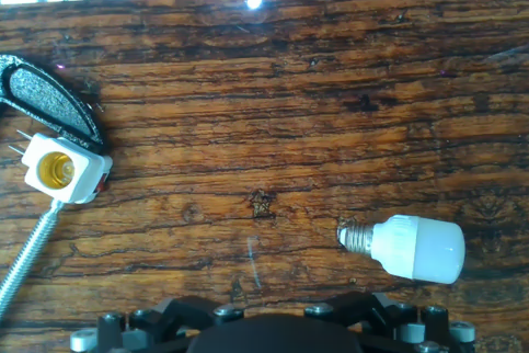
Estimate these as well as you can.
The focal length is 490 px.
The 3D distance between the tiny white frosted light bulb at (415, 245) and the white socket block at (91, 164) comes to 25.6cm.
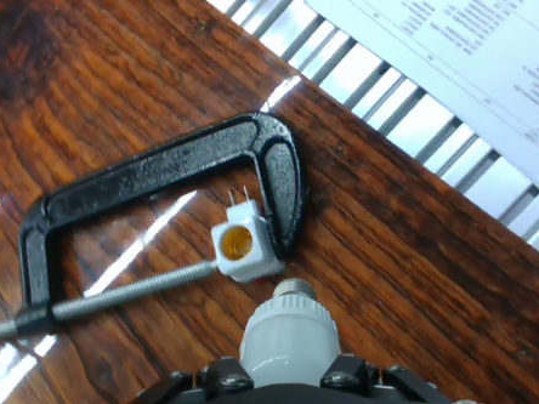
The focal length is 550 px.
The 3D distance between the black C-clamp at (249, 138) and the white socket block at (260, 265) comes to 11.6cm.
